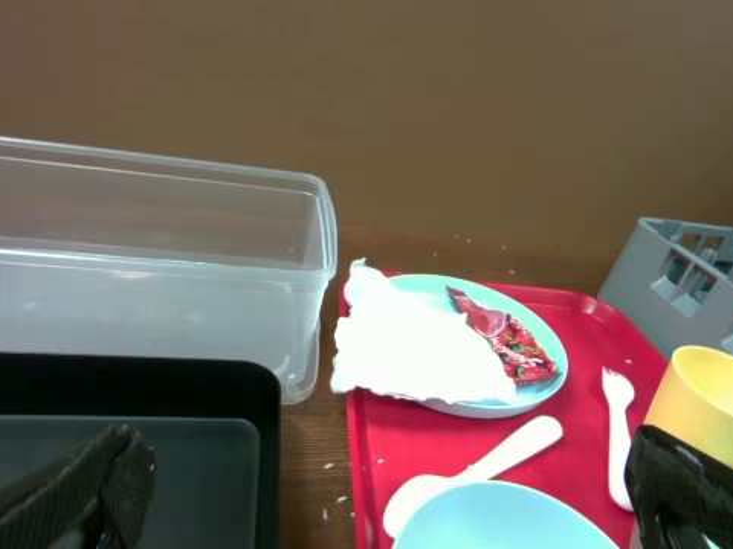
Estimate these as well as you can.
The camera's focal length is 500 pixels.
Question: Is it more than 40 inches from the camera to the plain brown wall located at column 513, row 105? Reply YES or NO.
Answer: NO.

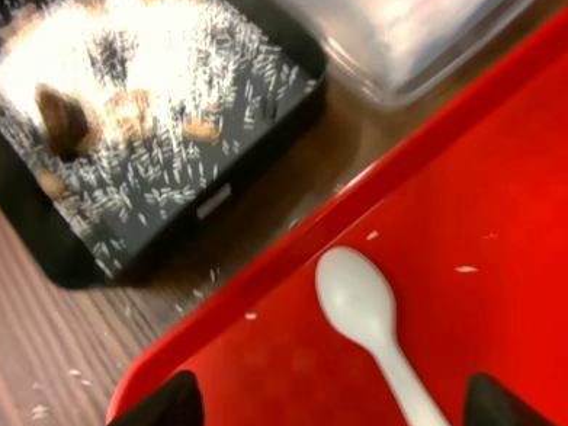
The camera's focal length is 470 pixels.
Question: Is it more than 20 inches from the camera to the white plastic spoon located at column 372, row 323? Reply YES or NO.
Answer: NO.

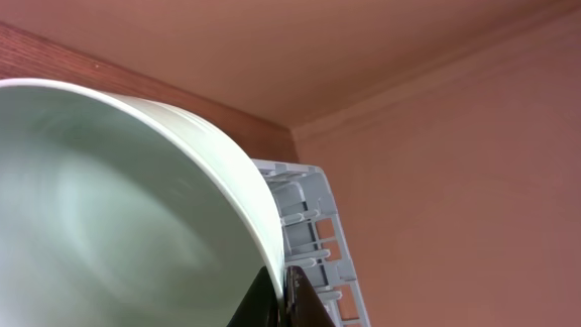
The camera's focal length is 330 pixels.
Question: Is it more than 10 inches from the camera to the spot at pixel column 459, row 266? Reply YES or NO.
Answer: YES.

